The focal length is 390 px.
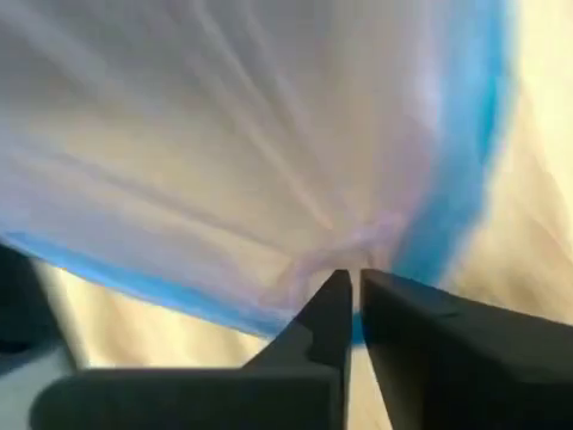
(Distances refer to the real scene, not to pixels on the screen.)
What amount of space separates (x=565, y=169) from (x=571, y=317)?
0.294 ft

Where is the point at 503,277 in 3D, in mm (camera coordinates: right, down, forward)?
(134, 39, 228)

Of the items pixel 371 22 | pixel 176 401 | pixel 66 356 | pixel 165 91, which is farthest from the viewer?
pixel 66 356

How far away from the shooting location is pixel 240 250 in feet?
0.92

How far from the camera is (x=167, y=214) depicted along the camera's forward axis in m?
0.29

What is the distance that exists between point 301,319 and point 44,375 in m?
0.38

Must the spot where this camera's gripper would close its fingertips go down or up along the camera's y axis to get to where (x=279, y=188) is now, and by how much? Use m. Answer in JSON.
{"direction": "up", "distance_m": 0.038}

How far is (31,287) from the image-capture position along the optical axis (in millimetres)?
343

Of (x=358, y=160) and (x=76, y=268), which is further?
(x=76, y=268)

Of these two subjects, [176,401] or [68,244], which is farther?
[68,244]

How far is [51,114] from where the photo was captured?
0.955 feet

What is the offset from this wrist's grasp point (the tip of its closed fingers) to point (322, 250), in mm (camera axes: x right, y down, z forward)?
(6, 5, 158)

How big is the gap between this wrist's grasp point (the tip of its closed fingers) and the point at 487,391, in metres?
0.07

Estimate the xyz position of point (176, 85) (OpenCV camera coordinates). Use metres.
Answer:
(-0.075, -0.088, 0.270)

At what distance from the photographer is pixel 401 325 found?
0.228 ft

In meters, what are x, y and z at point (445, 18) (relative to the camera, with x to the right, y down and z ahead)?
(0.094, -0.116, 0.220)

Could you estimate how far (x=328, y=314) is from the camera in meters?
0.08

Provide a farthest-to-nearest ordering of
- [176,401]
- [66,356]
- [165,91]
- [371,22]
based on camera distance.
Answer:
[66,356]
[165,91]
[371,22]
[176,401]

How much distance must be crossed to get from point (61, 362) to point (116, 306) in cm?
8.6

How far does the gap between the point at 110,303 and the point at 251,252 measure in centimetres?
13.1

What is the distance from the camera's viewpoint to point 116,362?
32.7cm

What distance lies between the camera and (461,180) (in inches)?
9.15

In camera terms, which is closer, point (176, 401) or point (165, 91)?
point (176, 401)

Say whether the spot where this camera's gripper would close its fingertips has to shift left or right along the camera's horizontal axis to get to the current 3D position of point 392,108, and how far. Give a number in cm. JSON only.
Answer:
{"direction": "right", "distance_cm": 4.8}

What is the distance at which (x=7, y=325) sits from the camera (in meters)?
0.36

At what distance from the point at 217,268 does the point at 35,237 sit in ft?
0.48

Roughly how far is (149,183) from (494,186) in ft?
0.77
